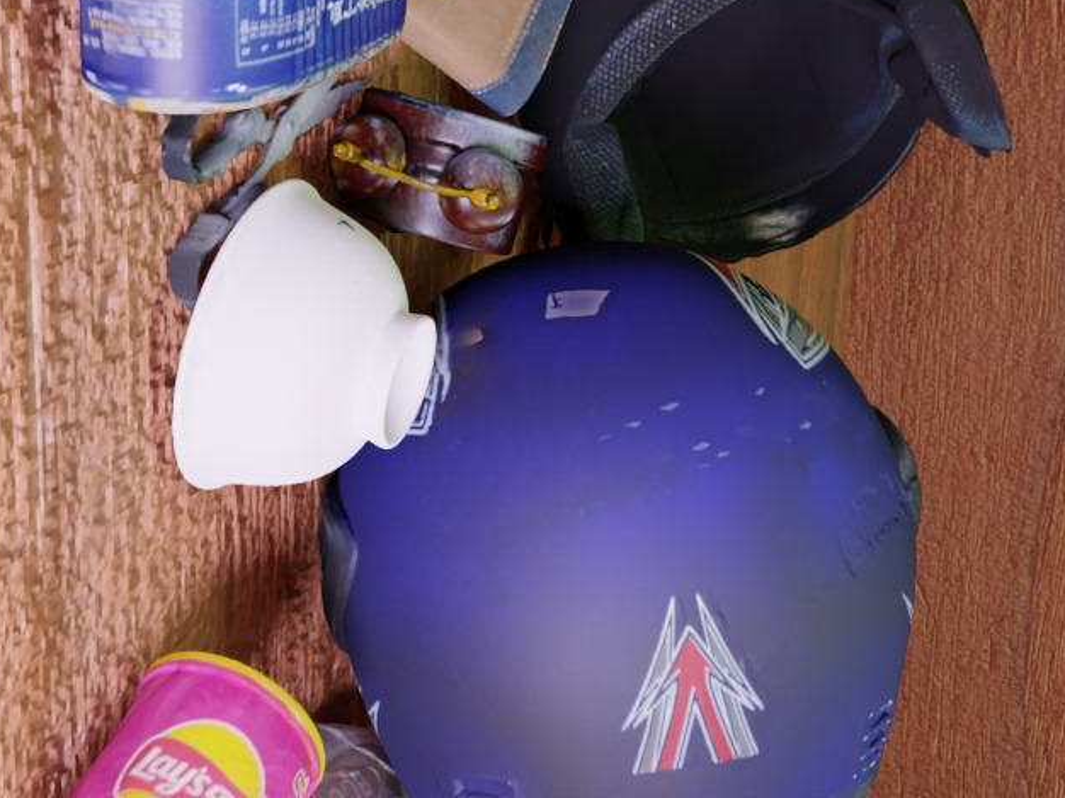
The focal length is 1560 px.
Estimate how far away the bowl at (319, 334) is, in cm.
56.9
